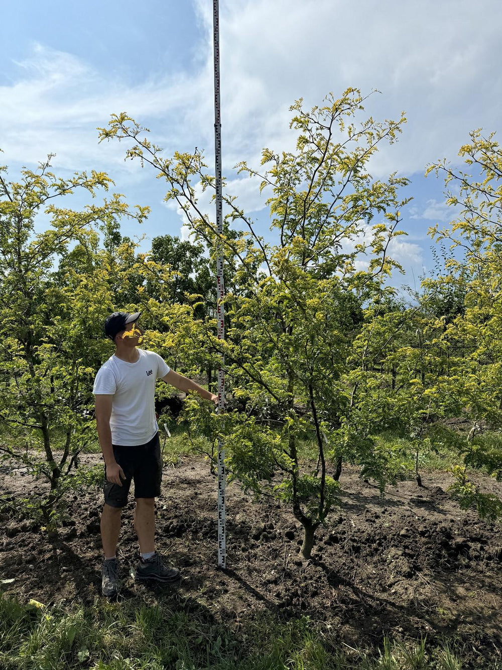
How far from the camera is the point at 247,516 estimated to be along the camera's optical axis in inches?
162

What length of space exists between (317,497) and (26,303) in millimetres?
2840

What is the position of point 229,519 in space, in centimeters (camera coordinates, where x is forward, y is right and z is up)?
(405, -21, -174)

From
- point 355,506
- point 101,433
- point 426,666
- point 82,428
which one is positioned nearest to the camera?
point 426,666

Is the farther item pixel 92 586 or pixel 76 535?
pixel 76 535

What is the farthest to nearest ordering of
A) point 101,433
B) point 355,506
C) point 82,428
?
point 355,506
point 82,428
point 101,433

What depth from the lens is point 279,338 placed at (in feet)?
8.89

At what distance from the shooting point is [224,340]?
121 inches

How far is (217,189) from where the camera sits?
3.16m

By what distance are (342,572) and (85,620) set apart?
181 cm

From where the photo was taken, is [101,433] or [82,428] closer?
[101,433]

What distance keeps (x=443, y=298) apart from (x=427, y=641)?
3.89 m

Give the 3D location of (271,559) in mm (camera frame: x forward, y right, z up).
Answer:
(3432, 166, -1793)

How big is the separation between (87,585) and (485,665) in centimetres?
261

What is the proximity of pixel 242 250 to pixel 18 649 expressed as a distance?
9.24 ft

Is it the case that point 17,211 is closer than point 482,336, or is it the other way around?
point 17,211

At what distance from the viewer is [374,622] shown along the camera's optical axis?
2.73 m

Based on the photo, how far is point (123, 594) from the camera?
119 inches

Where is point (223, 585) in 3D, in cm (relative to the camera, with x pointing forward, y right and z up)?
(312, -20, -182)

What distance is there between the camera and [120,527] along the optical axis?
10.5 ft

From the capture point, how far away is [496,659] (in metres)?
2.39

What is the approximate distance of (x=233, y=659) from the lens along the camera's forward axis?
2424 mm

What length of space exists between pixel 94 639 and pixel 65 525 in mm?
1658
